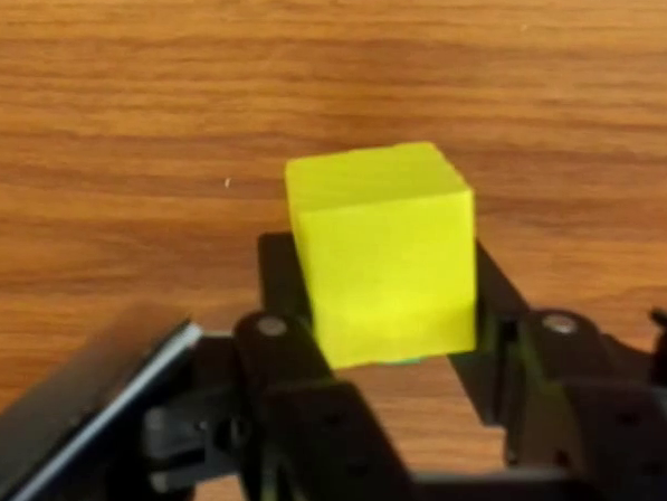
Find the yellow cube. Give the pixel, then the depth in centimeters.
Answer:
(389, 274), 14.6 centimeters

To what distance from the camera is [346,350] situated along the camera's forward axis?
0.149m

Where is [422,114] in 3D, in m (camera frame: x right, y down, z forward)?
(0.025, -0.039, 0.236)

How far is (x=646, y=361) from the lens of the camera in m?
0.135

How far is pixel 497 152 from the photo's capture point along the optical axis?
0.239 meters

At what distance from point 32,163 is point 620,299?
179mm

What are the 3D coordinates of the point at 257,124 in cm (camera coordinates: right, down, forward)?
(-2.2, -3.7, 23.6)

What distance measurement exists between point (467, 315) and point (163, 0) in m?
0.132

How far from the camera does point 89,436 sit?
0.098m

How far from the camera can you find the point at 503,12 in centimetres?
22.7

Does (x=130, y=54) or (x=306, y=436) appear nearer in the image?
(x=306, y=436)

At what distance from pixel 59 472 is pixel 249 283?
16.0 centimetres

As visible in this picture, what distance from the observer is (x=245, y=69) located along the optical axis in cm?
23.1

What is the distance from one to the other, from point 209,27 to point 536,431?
0.152 meters

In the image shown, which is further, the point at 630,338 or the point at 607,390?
the point at 630,338

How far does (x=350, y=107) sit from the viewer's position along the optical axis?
0.235m

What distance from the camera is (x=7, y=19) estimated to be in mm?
227

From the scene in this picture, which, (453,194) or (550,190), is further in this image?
(550,190)
